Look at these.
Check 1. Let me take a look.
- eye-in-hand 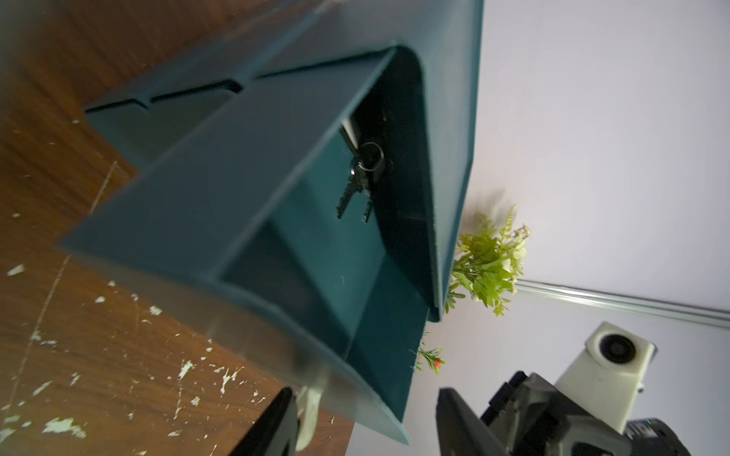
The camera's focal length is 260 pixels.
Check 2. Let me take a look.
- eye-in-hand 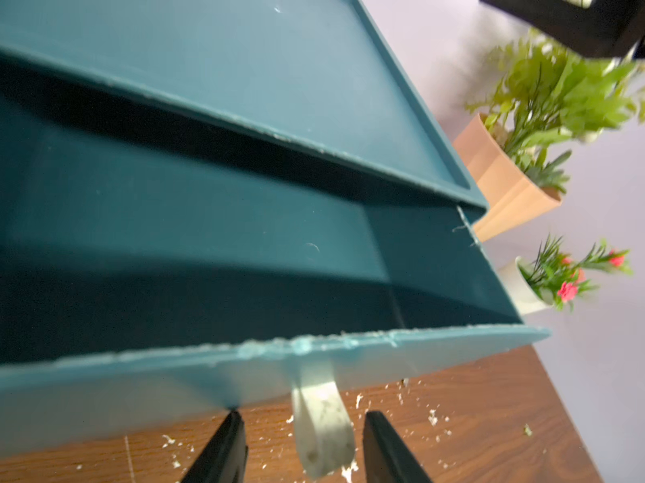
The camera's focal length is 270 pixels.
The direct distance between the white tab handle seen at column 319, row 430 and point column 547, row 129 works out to 544 millimeters.
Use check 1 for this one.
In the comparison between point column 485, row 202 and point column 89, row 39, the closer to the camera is point column 89, row 39.
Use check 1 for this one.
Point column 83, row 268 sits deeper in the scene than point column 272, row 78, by 89 millimeters.
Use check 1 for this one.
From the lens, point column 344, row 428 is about 636 millimeters away.
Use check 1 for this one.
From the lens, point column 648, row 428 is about 236 millimeters away.
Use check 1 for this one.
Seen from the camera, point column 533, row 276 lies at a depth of 764 millimeters.
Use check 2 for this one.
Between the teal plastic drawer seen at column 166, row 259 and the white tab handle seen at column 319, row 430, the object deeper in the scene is the teal plastic drawer.
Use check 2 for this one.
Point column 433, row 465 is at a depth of 307 millimeters.
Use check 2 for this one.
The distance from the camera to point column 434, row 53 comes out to 484 millimeters.
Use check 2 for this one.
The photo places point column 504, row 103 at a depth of 491 millimeters.
